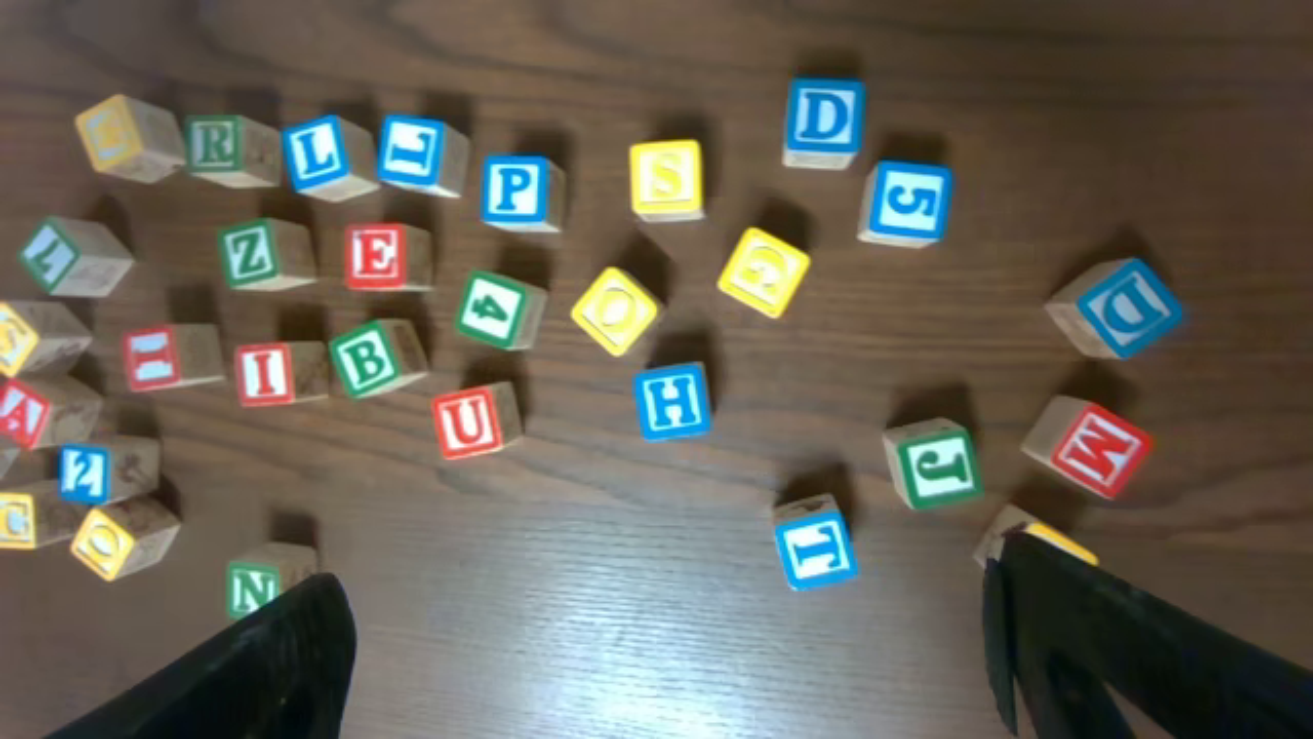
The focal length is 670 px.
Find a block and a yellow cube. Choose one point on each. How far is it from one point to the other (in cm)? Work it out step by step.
Block: at (768, 265), depth ~ 28.6 cm
Yellow cube: at (618, 308), depth ~ 29.8 cm
Difference in the image plane ~ 6.7 cm
Depth difference = 29.8 - 28.6 = 1.2 cm
Straight-line distance = sqrt(difference in the image plane**2 + depth difference**2) = sqrt(6.7**2 + 1.2**2) = 6.8 cm
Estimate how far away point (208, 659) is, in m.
0.070
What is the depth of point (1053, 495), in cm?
30.2
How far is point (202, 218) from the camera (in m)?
0.361
